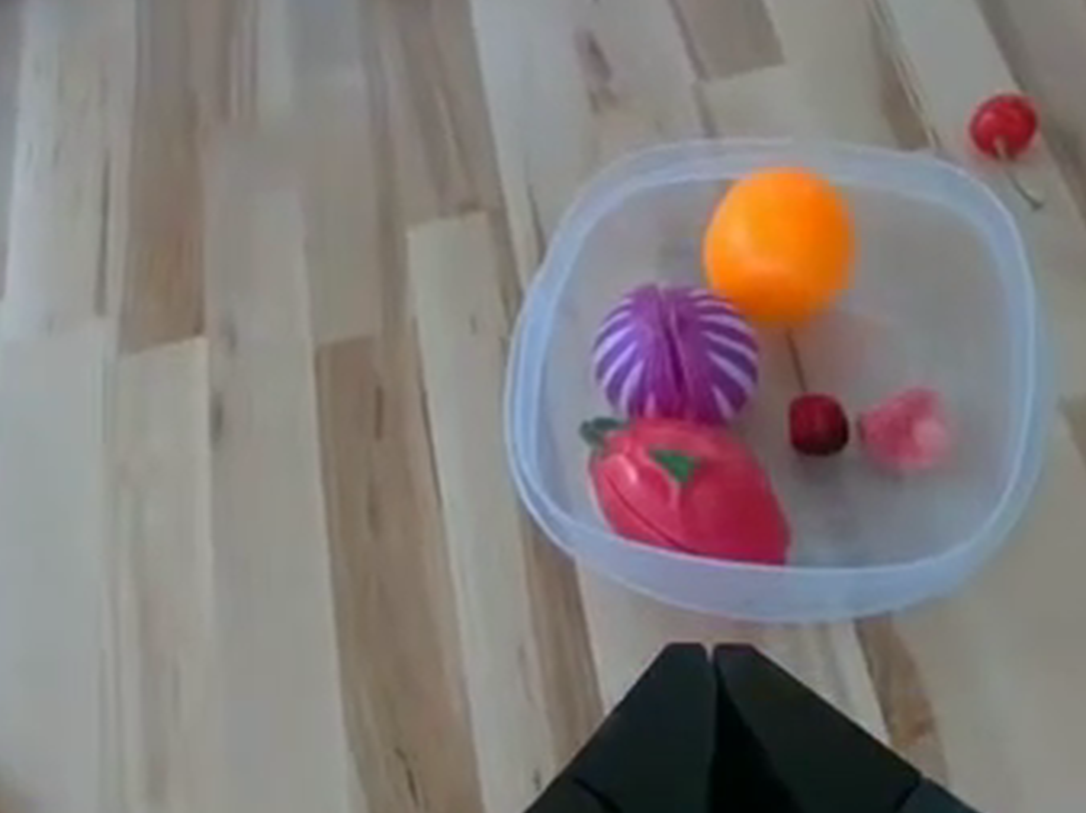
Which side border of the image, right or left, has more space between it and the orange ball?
Left.
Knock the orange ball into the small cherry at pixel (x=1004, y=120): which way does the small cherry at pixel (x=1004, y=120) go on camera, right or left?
Right.
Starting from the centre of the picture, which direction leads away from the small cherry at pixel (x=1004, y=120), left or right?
Left.
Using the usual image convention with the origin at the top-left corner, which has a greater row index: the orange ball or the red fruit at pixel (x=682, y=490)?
The red fruit.
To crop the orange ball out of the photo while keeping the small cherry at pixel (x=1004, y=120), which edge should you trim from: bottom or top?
Bottom.
